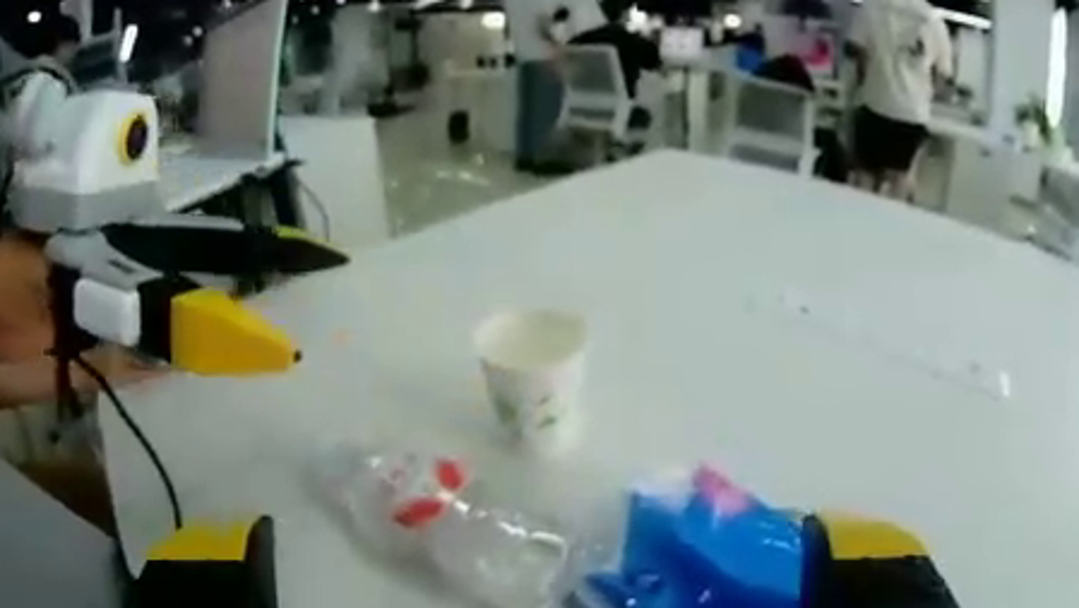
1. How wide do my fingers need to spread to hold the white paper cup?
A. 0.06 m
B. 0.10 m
A
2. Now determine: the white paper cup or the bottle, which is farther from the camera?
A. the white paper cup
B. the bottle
A
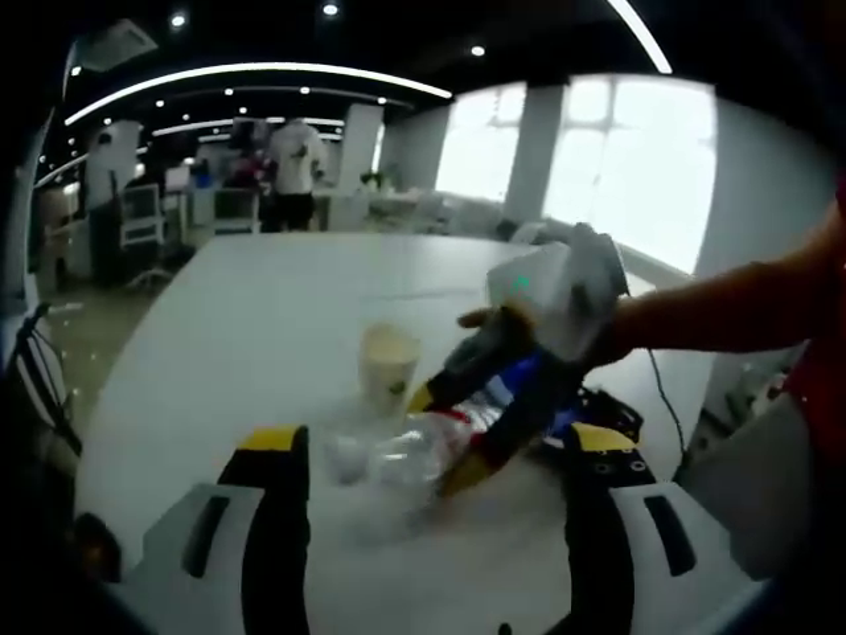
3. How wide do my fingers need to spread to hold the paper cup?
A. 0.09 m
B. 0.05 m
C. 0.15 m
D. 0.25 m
B
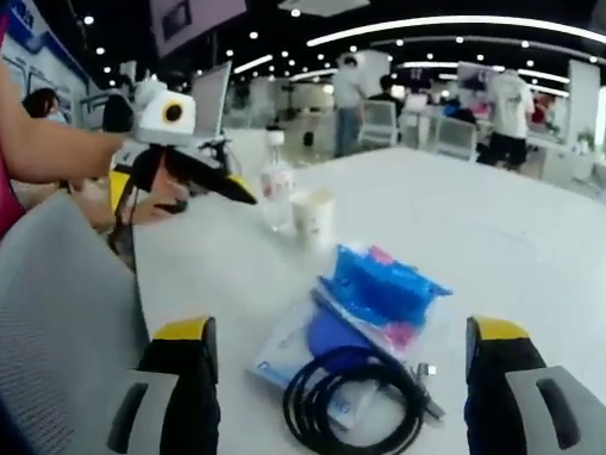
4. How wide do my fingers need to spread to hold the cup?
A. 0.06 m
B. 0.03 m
A
